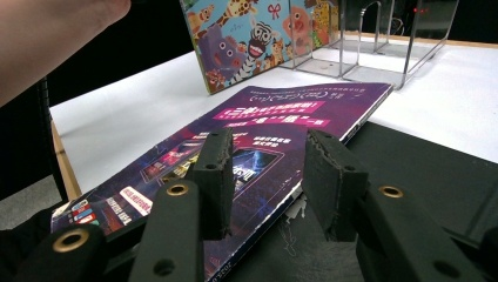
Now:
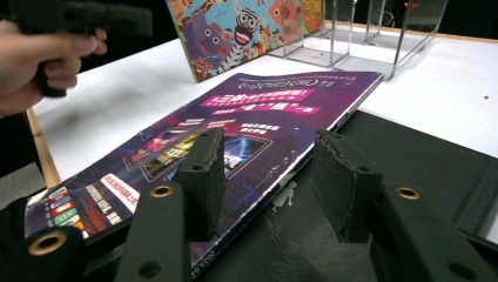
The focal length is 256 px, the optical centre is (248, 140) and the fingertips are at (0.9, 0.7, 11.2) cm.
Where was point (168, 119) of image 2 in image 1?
[182, 132]
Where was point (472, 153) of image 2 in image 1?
[486, 163]
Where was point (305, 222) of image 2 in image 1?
[318, 234]
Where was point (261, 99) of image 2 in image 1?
[272, 112]
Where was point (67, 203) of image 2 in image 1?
[89, 216]
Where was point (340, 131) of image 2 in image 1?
[350, 142]
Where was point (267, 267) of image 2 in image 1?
[282, 278]
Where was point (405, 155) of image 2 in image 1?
[417, 167]
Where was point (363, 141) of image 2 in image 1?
[374, 152]
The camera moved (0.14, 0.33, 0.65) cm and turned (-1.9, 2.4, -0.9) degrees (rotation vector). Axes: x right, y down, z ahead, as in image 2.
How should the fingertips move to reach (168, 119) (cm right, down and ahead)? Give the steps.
Same point in image 1: (182, 132)
Lens distortion: small
With the camera's turn undone = (182, 132) rotated by (1.9, -2.4, 0.9) degrees = (171, 122)
Shift in x = 171 − 168 = 3 px, too small to triangulate
Estimated depth ≈ 28.1 cm
Right of the camera = (x − centre x) × depth ÷ focal length = (168 − 248) × 28.1 ÷ 256 = -8.8 cm
Down from the camera = (y − centre y) × depth ÷ focal length = (119 − 140) × 28.1 ÷ 256 = -2.3 cm
From the fingertips = (right, down, depth) − fingertips = (-8.8, -2.3, 28.1) − (0.9, 0.7, 11.2) = (-9.7, -3.0, 16.9) cm
Would the fingertips close on that exact spot? no
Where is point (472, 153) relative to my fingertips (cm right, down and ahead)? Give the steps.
Same point in image 1: (486, 163)
Lens distortion: small
With the camera's turn undone = (486, 163) rotated by (1.9, -2.4, 0.9) degrees = (466, 157)
Shift in x = 466 − 472 = -6 px, too small to triangulate
Estimated depth ≈ 15.1 cm
Right of the camera ≈ 13.4 cm
Down from the camera ≈ 0.8 cm
From the fingertips = (right, down, depth) − fingertips = (13.4, 0.8, 15.1) − (0.9, 0.7, 11.2) = (12.5, 0.1, 3.9) cm
Would the fingertips close on that exact spot? no
